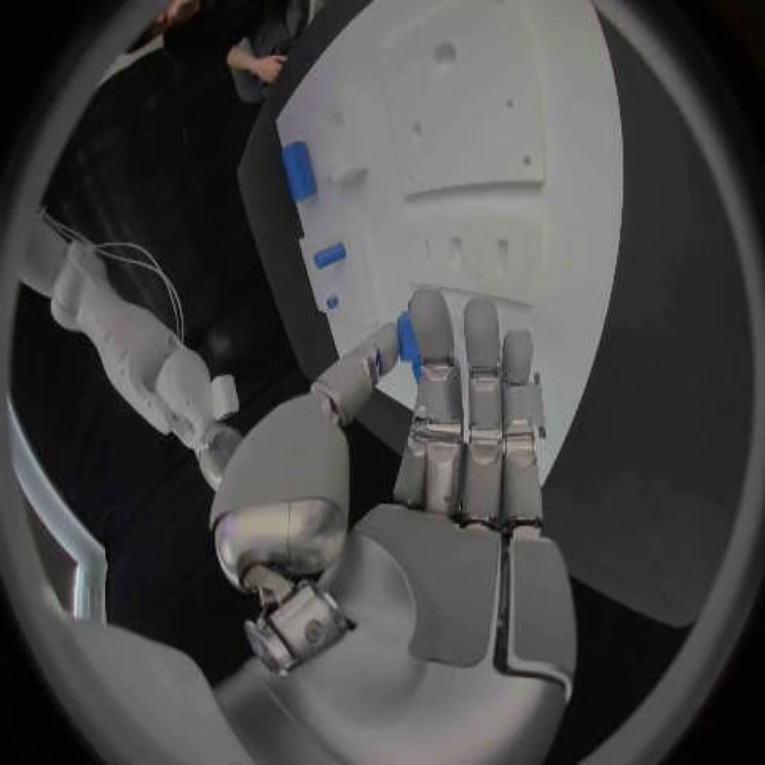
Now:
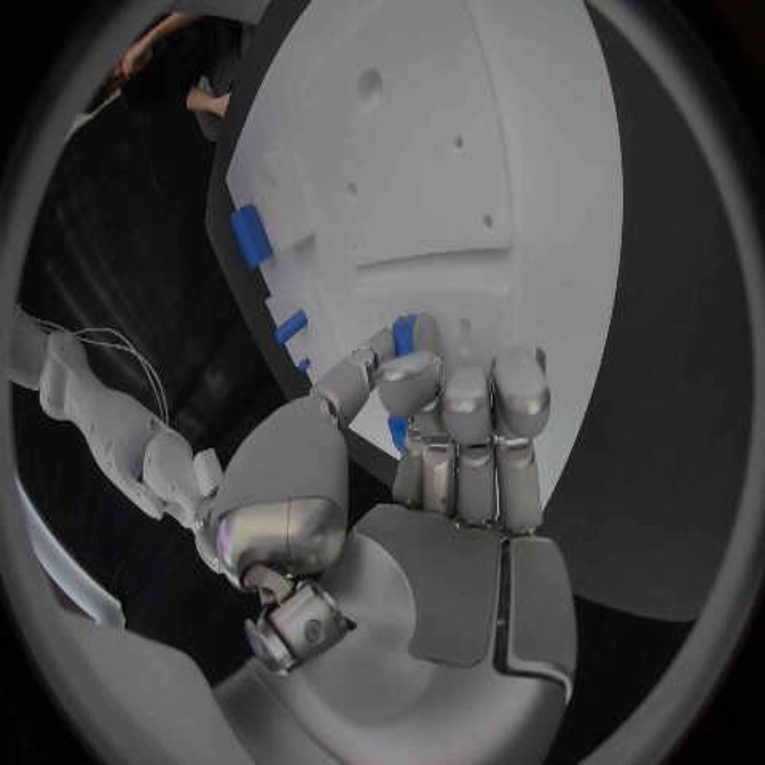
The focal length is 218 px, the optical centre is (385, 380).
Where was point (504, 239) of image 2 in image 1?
[539, 175]
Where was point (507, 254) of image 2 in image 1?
[540, 188]
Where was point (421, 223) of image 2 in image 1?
[473, 159]
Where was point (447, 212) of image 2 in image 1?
[495, 152]
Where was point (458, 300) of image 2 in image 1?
[498, 223]
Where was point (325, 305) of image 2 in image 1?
[366, 237]
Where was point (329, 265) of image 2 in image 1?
[378, 197]
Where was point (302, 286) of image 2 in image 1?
[343, 220]
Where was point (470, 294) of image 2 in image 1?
[509, 218]
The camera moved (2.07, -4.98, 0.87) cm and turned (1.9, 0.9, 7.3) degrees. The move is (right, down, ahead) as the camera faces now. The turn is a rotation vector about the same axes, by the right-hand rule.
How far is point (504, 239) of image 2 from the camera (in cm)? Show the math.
Match in image 1: (539, 175)
Lens distortion: too large to triangulate
Depth ~ 7.6 cm
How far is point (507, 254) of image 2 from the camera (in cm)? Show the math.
Match in image 1: (540, 188)
Lens distortion: too large to triangulate
Depth ~ 8.5 cm
